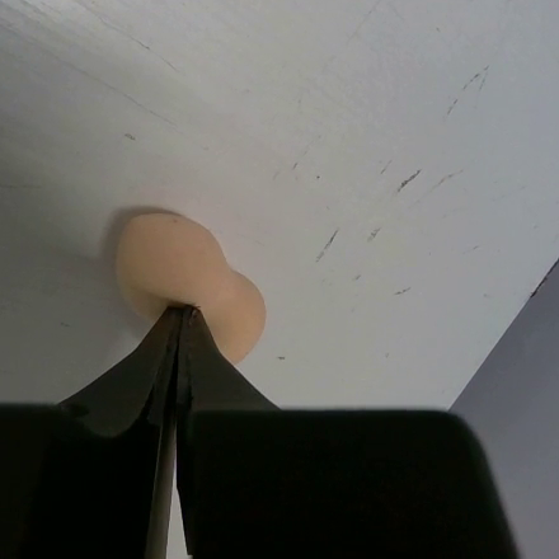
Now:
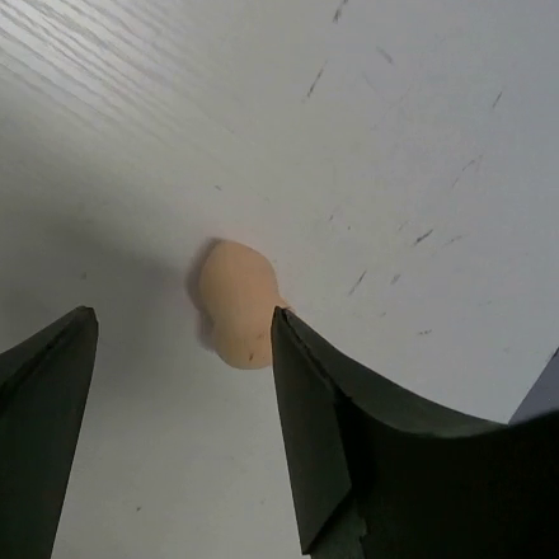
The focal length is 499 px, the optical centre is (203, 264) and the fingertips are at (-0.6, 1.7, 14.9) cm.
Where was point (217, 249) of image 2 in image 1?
[135, 226]
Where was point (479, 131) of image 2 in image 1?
[488, 32]
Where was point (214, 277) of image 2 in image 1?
[131, 262]
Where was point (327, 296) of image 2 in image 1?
[291, 264]
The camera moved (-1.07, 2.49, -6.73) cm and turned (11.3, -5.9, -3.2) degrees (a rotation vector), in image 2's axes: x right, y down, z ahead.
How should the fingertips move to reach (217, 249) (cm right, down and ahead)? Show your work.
Match in image 1: (135, 226)
Lens distortion: small
With the camera's turn undone = (135, 226) rotated by (-11.3, 5.9, 3.2) degrees = (186, 322)
Shift in y = 322 − 249 = 73 px
Pixels from centre = 322 − 264 = 58 px
Depth = (focal length × move down − pixels from centre × move ahead) / shift = (499 × 2.49 − 58 × (-6.73)) / 73 = (1242.51 − (-390.34)) / 73 = 1632.85 / 73 = 22.4 cm
Right of the camera = (x − centre x) × depth / focal length = (217 − 203) × 22.4 / 499 = 0.6 cm
Down from the camera = (y − centre y) × depth / focal length = (249 − 264) × 22.4 / 499 = -0.7 cm
Offset = (right, down, depth) − fingertips = (0.6, -0.7, 22.4) − (-0.6, 1.7, 14.9) = (1.2, -2.4, 7.5) cm
If I closed now, would that point be between the fingertips? no
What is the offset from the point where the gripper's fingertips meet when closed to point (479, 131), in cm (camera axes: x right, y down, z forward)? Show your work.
Match in image 1: (488, 32)
Lens distortion: small
With the camera's turn undone = (488, 32) rotated by (-11.3, 5.9, 3.2) degrees = (548, 149)
Shift in x = 548 − 479 = 69 px
Pixels from centre = 548 − 203 = 345 px
Depth = (focal length × move right − pixels from centre × move ahead) / shift = (499 × (-1.07) − 345 × (-6.73)) / 69 = (-533.93 − (-2321.85)) / 69 = 1787.92 / 69 = 25.9 cm
Right of the camera ≈ 14.5 cm
Down from the camera ≈ -7.0 cm
Offset = (right, down, depth) − fingertips = (14.5, -7.0, 25.9) − (-0.6, 1.7, 14.9) = (15.1, -8.7, 11.0) cm
If I closed now, would that point be between the fingertips? no
